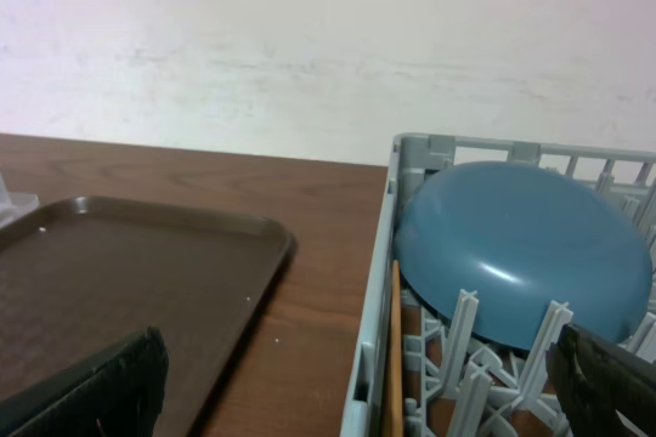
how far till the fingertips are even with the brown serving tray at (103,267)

The brown serving tray at (103,267): 25.1 cm.

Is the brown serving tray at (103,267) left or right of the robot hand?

That's left.

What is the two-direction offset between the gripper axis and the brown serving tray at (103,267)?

It's 24.2 cm left and 13.1 cm down in the gripper's frame.

